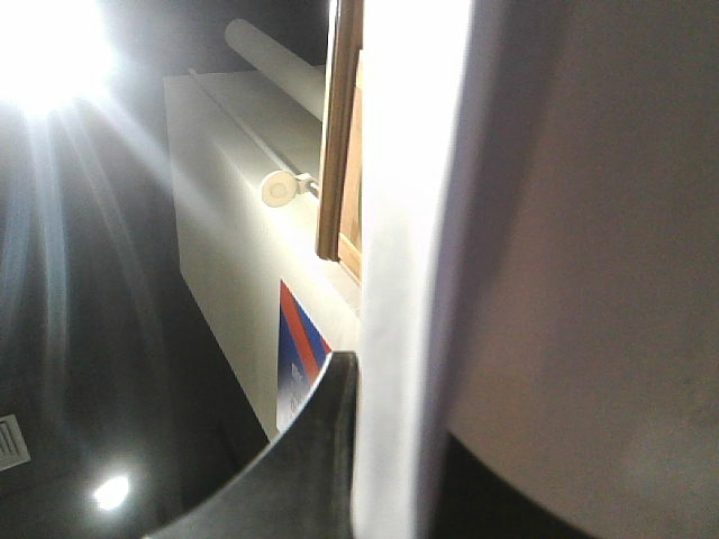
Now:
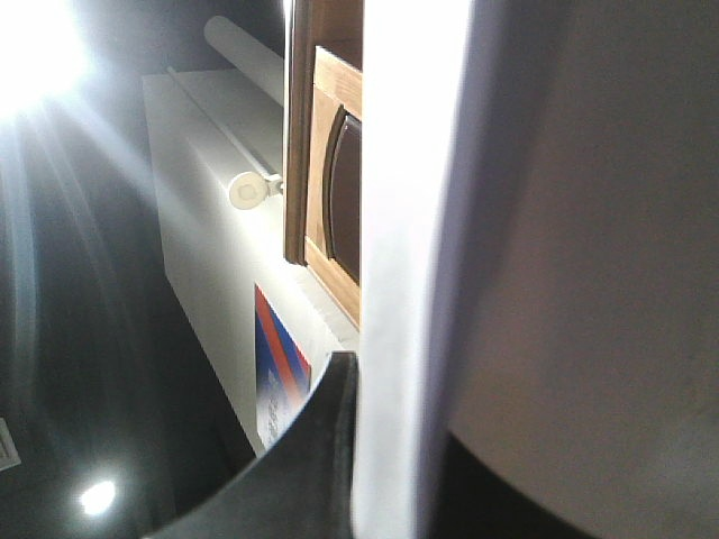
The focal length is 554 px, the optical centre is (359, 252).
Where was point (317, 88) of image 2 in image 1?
[359, 89]
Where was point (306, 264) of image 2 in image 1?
[338, 260]
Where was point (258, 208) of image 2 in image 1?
[288, 206]
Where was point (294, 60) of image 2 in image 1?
[337, 61]
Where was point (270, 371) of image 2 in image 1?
[294, 365]
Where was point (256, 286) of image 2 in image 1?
[282, 282]
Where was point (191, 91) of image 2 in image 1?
[213, 92]
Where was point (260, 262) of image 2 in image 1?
[287, 258]
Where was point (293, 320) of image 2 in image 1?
[322, 315]
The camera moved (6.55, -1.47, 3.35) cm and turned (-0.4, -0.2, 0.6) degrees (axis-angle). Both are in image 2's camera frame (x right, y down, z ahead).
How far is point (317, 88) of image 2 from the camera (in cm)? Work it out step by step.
In image 1: (359, 89)
Lens distortion: small
Corrected for the turn = (359, 89) rotated by (0.4, 0.2, -0.6) degrees = (359, 85)
Disparity in x = 359 - 317 = 42 px
Pixels from centre = 359 - 359 = 0 px
Depth = (focal length * move right - pixels from centre * move ahead) / disparity = (554 * 6.55 - 0 * 3.35) / 42 = (3628.7 - 0) / 42 = 3628.7 / 42 = 86.4 cm
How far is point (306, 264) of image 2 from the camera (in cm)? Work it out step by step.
In image 1: (338, 260)
Lens distortion: small
Corrected for the turn = (338, 260) rotated by (0.4, 0.2, -0.6) degrees = (340, 256)
Disparity in x = 340 - 306 = 34 px
Pixels from centre = 340 - 359 = -19 px
Depth = (focal length * move right - pixels from centre * move ahead) / disparity = (554 * 6.55 - (-19) * 3.35) / 34 = (3628.7 - (-63.65)) / 34 = 3692.35 / 34 = 108.6 cm
